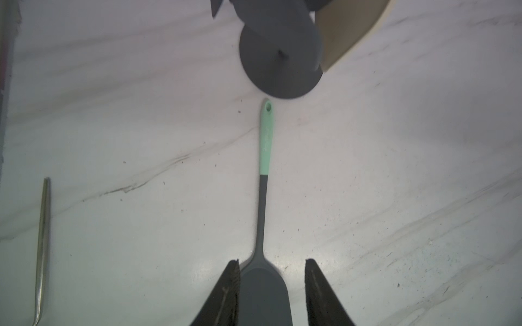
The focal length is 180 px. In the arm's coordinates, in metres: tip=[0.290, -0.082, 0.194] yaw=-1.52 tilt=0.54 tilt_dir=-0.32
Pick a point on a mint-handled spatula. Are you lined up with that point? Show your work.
Mint-handled spatula: at (263, 292)
Where the gripper would land: (244, 204)
Gap right in the image ~ 0.026 m
Gap up in the image ~ -0.113 m
Image right, in the arm's axes = (cos(yaw), sin(yaw)) = (cos(-1.52), sin(-1.52)) = (0.051, -0.999)
Image up, in the arm's axes = (-sin(yaw), cos(yaw)) = (0.999, 0.051)
Move = gap right * image right + gap up * image up = 0.026 * (0.051, -0.999) + (-0.113) * (0.999, 0.051) = (-0.112, -0.032) m
Goal = tip + move = (0.290, -0.082) + (-0.112, -0.032) = (0.178, -0.114) m
Distance to move = sqrt((-0.112)**2 + (-0.032)**2) = 0.116 m
Lined up (within 0.02 m)? 0.116 >= 0.02, so no
